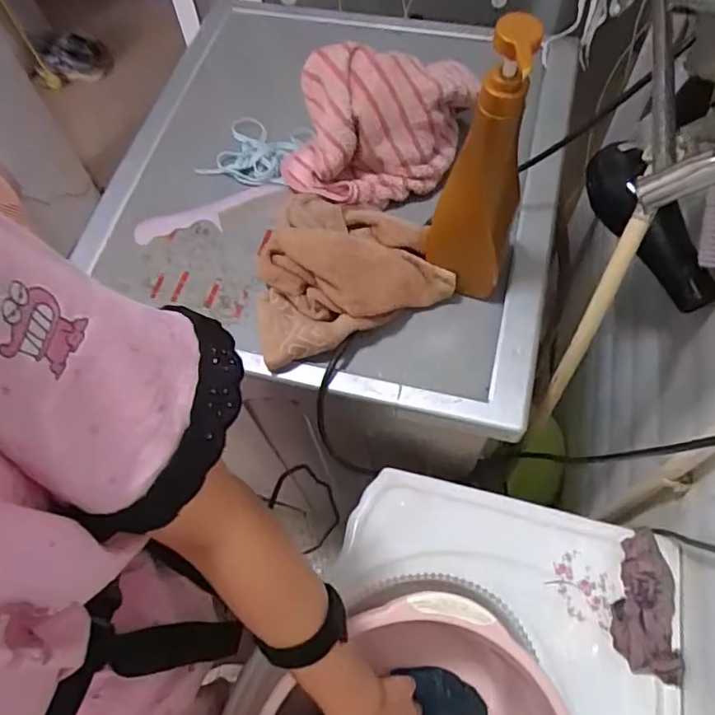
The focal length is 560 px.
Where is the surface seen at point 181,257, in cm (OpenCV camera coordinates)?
(-21.6, -12.3, 69.0)

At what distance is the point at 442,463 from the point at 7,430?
561mm

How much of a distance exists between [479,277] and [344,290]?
22.4 centimetres

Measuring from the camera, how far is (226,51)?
1.21m

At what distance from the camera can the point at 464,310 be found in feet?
2.08

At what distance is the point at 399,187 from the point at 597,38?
440 millimetres

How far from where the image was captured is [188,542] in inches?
13.47

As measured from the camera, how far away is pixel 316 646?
1.326 feet

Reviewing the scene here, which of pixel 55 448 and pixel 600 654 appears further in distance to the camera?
pixel 600 654

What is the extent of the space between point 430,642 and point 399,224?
47.4cm

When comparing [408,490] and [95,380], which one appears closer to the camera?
[95,380]

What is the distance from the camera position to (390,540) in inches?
25.42

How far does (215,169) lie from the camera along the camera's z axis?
741 millimetres

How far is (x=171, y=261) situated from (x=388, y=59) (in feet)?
1.14

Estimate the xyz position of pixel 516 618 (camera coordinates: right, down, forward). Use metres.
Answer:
(0.172, 0.283, 0.611)

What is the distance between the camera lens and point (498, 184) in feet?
1.98

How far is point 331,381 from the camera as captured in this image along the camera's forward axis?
1.950 feet

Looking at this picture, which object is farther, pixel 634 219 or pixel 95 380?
pixel 634 219

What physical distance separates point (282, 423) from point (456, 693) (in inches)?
14.40

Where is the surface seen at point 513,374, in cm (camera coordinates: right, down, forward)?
(16.5, 1.8, 59.6)

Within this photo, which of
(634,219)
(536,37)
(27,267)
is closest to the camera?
(27,267)

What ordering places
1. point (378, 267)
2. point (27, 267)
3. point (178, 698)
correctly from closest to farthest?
point (27, 267), point (178, 698), point (378, 267)

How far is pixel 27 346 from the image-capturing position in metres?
0.23
